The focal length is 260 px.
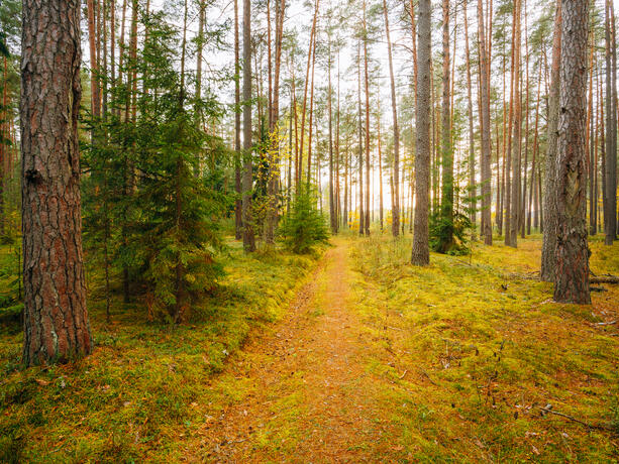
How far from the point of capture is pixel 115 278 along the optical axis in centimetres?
588

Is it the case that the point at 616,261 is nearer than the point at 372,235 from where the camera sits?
Yes

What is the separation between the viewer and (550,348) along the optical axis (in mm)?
3708

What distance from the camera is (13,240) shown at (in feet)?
40.1

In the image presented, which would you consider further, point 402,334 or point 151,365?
point 402,334

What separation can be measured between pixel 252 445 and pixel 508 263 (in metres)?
11.7

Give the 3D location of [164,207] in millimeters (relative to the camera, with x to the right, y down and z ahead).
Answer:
(-2677, -459, 4842)

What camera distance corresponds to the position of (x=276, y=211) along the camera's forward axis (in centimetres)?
1209

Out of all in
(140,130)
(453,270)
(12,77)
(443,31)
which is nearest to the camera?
(140,130)

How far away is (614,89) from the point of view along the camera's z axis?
48.3 ft

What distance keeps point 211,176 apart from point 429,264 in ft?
25.5

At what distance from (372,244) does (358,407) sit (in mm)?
13214

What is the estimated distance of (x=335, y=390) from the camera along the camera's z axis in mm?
3318

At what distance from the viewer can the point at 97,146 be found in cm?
440

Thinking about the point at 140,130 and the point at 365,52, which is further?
the point at 365,52

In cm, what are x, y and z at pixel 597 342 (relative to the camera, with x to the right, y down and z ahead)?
(439, 168, 380)

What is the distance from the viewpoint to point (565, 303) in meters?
5.01

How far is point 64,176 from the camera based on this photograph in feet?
10.1

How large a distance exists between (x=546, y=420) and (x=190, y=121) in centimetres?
627

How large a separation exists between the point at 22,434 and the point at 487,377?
16.2 ft

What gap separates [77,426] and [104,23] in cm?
1783

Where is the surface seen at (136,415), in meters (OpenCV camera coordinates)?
(-1.76, 1.87, 2.68)

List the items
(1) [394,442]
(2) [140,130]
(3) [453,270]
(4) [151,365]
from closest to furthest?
(1) [394,442] → (4) [151,365] → (2) [140,130] → (3) [453,270]
